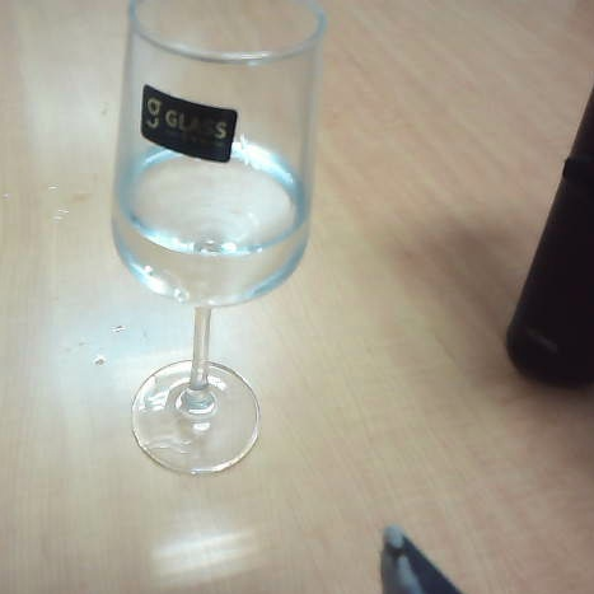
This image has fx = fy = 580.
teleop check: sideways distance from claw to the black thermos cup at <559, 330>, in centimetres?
20.5 centimetres to the right

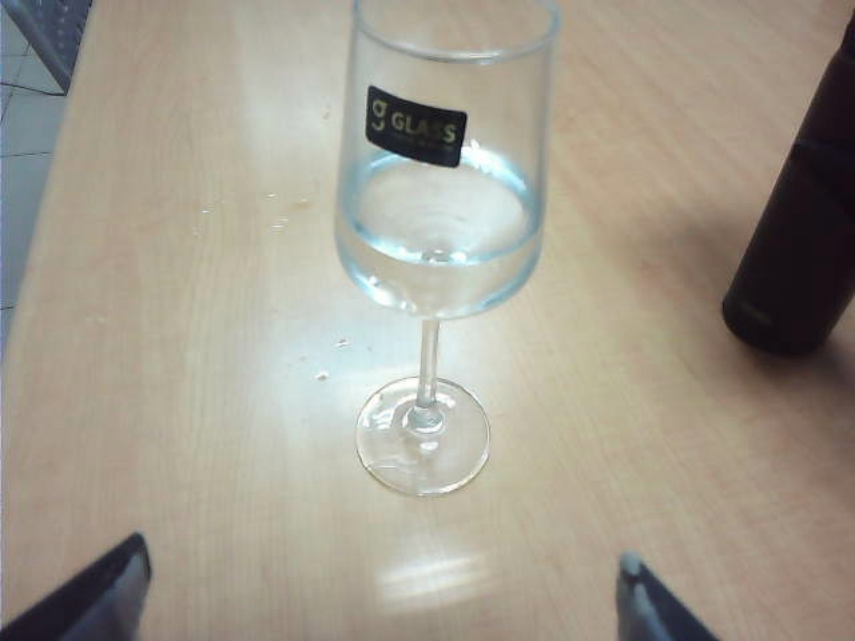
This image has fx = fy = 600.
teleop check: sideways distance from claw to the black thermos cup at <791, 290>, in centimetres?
21.0 centimetres to the right

